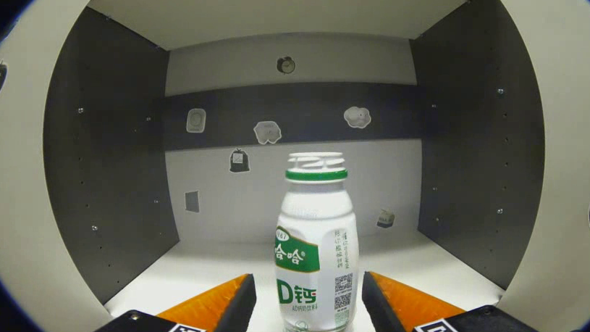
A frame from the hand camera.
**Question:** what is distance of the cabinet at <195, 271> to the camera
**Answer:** About 30.2 centimeters.

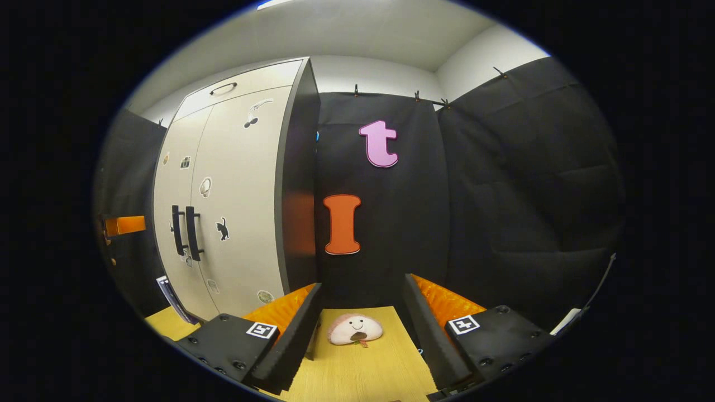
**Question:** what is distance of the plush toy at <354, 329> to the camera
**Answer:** About 50.8 centimeters.

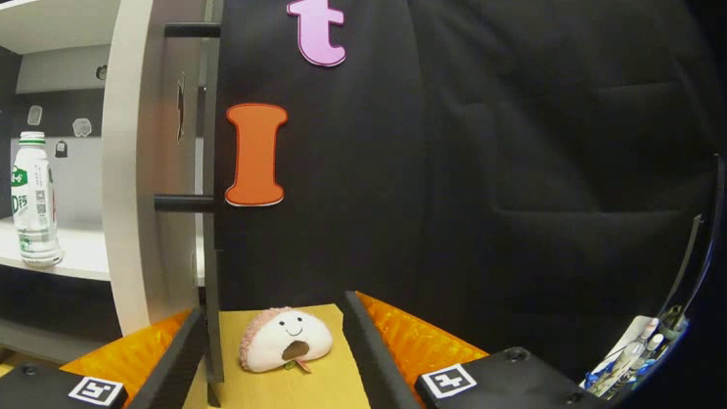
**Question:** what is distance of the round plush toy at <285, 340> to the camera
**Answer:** About 57.9 centimeters.

